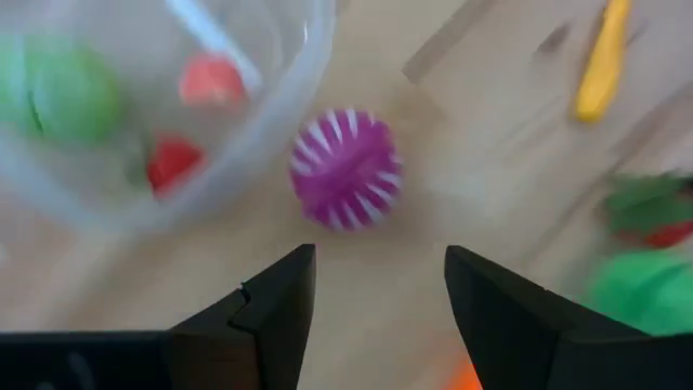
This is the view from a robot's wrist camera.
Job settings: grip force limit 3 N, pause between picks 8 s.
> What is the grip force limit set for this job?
3 N
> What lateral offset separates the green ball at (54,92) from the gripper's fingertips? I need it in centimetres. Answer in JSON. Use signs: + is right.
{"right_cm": -14.4}
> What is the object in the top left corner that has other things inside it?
A translucent plastic container
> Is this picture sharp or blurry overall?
Quite blurry
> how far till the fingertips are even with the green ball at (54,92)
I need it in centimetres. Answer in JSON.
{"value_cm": 6.7}
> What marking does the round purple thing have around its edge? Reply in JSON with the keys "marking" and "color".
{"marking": "short radial stripes", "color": "white"}
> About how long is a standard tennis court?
A standard tennis court is about 23.8 metres (78 feet) long.
